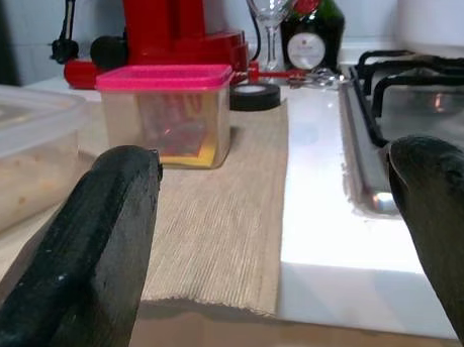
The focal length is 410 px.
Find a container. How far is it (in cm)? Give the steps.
Location: (170, 109)
Endpoints: (105, 116), (227, 116)
Size in pixels = 227 − 105 = 122 px
Real size ≈ 9.6 cm
Depth = focal length × real size ÷ size in pixels = 410 × 9.6 ÷ 122 = 32.3 cm
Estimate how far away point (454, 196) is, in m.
0.073
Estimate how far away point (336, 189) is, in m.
0.263
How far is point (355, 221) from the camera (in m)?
0.224
